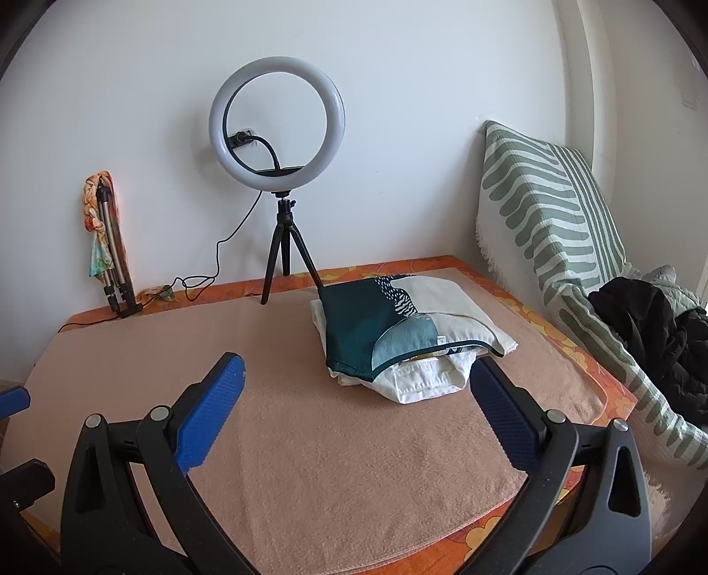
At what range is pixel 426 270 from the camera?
0.77 meters

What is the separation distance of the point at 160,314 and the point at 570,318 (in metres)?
0.96

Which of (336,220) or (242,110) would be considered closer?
(242,110)

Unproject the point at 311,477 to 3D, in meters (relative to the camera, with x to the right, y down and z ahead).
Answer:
(-0.049, 0.218, 0.261)

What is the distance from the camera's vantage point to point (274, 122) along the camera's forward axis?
0.49 metres

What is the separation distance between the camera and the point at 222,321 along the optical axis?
49.4cm

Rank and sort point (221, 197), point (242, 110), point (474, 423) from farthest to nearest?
point (221, 197) → point (242, 110) → point (474, 423)

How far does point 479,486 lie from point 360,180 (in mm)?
656

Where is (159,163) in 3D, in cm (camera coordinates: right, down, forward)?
(-43.4, -27.9, 44.7)

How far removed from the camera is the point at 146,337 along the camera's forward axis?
432 millimetres

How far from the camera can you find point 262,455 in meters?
0.28

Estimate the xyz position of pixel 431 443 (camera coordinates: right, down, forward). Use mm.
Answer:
(100, 199, 304)

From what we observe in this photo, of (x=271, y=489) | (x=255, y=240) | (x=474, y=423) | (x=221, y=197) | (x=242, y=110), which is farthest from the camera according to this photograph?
(x=255, y=240)

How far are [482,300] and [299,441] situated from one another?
51.9 centimetres

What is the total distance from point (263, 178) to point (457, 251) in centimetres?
64.2

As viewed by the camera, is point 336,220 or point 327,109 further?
point 336,220

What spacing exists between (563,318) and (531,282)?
13.7 centimetres

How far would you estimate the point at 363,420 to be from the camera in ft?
1.10

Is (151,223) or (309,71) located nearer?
(309,71)

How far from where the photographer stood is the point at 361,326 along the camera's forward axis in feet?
1.37

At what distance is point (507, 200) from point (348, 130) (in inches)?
18.57

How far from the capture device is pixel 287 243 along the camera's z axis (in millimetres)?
590

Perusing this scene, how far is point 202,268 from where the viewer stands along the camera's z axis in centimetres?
62.2
